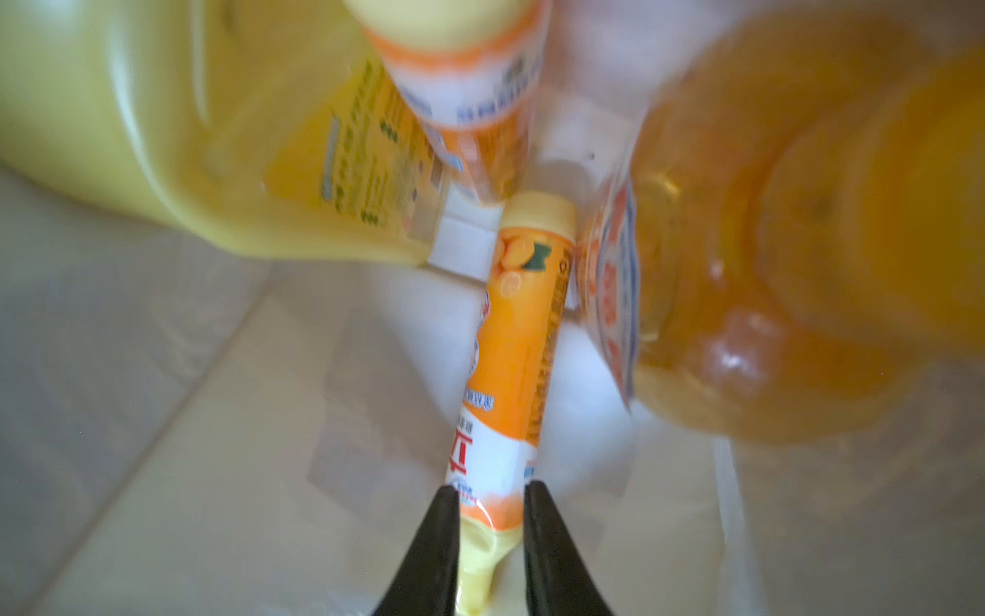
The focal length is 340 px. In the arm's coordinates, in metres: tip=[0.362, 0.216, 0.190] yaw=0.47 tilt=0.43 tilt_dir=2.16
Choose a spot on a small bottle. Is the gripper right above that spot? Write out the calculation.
Small bottle: at (497, 430)
Spot straight below the gripper: (502, 392)
Error right in the picture ~ -0.003 m
Error up in the picture ~ -0.021 m
Picture right, in the arm's axes = (cos(yaw), sin(yaw)) = (cos(0.47), sin(0.47)) = (0.892, 0.453)
Picture up, in the arm's axes = (-sin(yaw), cos(yaw)) = (-0.453, 0.892)
Move = error right * picture right + error up * picture up = -0.003 * (0.892, 0.453) + (-0.021) * (-0.453, 0.892) = (0.007, -0.020) m
Target = tip + move = (0.362, 0.216) + (0.007, -0.020) = (0.369, 0.196) m
Distance to move = sqrt(0.007**2 + (-0.020)**2) = 0.021 m
Lined up (within 0.02 m)? 0.021 >= 0.02, so no
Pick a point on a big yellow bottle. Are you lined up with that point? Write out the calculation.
Big yellow bottle: at (220, 118)
Spot straight below the gripper: (502, 392)
Error right in the picture ~ -0.056 m
Error up in the picture ~ 0.088 m
Picture right, in the arm's axes = (cos(yaw), sin(yaw)) = (cos(0.47), sin(0.47)) = (0.892, 0.453)
Picture up, in the arm's axes = (-sin(yaw), cos(yaw)) = (-0.453, 0.892)
Move = error right * picture right + error up * picture up = -0.056 * (0.892, 0.453) + 0.088 * (-0.453, 0.892) = (-0.090, 0.053) m
Target = tip + move = (0.362, 0.216) + (-0.090, 0.053) = (0.272, 0.269) m
Distance to move = sqrt((-0.090)**2 + 0.053**2) = 0.104 m
Lined up (within 0.02 m)? 0.104 >= 0.02, so no
